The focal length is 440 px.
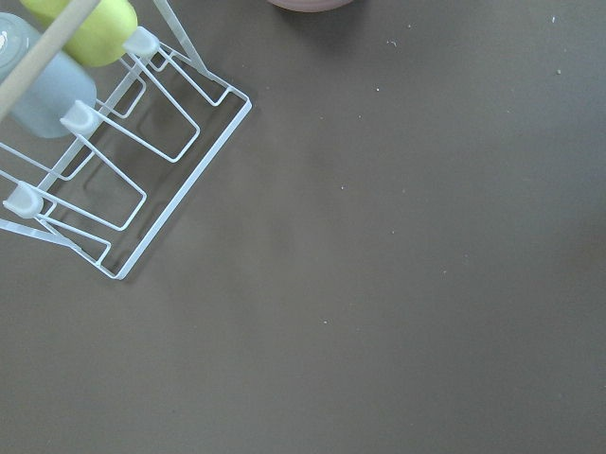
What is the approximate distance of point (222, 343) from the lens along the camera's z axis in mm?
423

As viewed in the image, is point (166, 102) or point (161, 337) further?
point (166, 102)

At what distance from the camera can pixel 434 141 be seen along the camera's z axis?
443 millimetres

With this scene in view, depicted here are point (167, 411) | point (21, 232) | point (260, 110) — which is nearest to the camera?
point (21, 232)

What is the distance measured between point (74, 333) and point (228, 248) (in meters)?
0.176

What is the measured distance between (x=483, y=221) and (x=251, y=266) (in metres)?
0.228

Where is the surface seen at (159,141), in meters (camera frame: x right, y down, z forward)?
(-0.154, -0.095, 0.472)

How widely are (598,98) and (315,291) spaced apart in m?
0.340

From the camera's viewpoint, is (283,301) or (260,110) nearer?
(283,301)

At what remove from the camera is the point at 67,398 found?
1.401 ft

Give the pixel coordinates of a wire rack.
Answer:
(115, 170)

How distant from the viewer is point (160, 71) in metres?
0.490

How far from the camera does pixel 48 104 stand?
0.356 m

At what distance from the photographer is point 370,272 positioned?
423 millimetres

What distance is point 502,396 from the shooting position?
39.0cm

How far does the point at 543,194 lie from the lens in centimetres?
42.1

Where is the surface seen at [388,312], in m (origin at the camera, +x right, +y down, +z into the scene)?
(0.080, 0.078, 0.414)
